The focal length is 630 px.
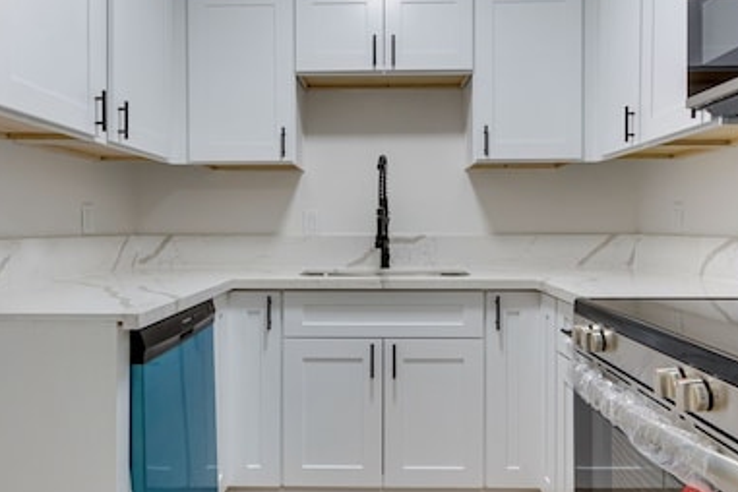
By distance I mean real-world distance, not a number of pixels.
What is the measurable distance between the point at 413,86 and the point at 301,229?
0.85 meters

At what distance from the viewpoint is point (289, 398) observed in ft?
7.84

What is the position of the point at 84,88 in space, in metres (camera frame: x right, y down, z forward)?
(-0.83, -0.46, 1.80)

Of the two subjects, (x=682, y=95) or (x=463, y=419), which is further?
(x=463, y=419)

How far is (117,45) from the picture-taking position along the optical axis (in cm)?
203

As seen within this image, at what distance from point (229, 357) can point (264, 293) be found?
0.27 metres

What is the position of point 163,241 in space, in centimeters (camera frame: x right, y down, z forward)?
(-96, -2, 292)

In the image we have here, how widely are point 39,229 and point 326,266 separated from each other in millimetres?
1247

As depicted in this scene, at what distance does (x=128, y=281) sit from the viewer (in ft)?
7.28

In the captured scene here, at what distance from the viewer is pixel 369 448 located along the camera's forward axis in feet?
7.80

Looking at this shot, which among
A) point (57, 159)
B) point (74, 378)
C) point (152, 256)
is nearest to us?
point (74, 378)

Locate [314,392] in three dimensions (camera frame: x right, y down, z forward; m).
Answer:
(-0.21, 0.55, 2.39)

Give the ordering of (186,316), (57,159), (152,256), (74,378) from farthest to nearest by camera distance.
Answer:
(152,256) → (57,159) → (186,316) → (74,378)

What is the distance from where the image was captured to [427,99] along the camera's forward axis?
2.93 m

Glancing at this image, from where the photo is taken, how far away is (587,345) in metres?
1.46

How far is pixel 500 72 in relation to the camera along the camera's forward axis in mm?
2596

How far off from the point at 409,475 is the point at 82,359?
4.54ft

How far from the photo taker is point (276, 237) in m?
2.95

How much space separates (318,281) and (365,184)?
74 centimetres

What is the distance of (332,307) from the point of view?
239 centimetres

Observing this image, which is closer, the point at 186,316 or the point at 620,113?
the point at 186,316

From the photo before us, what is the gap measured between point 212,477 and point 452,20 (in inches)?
77.9

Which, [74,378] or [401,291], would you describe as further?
[401,291]
